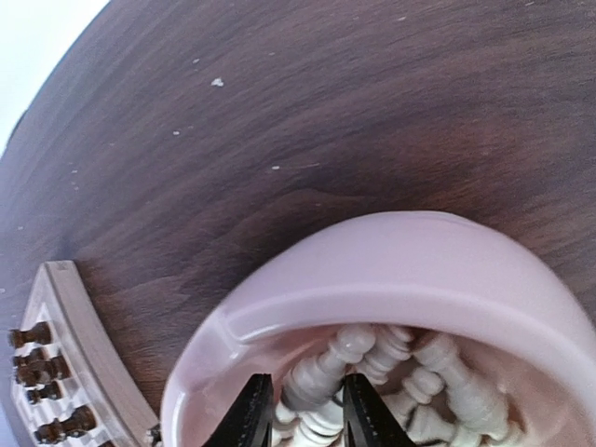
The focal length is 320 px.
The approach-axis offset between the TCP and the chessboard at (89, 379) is 3 centimetres.
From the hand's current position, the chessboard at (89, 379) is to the left.
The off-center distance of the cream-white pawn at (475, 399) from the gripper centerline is 5 centimetres right.
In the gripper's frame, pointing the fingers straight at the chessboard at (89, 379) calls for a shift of 13 centimetres left and 5 centimetres down.
